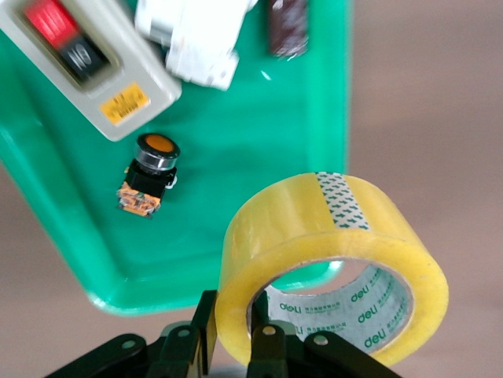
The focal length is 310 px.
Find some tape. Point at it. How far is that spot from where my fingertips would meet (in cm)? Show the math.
Where the fingertips would meet: at (234, 307), depth ≈ 16.4 cm
Tape: at (311, 218), depth ≈ 12.9 cm
Forward = object depth − fingertip depth = 12.9 − 16.4 = -3.5 cm
Right of the fingertips ≈ 3.5 cm
Down from the fingertips ≈ -5.1 cm
Distance = √(forward² + right² + down²) = √((-3.5)² + 3.5² + (-5.1)²) = 7.1 cm
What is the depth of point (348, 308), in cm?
18.6
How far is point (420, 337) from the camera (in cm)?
15.2
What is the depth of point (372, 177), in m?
0.30
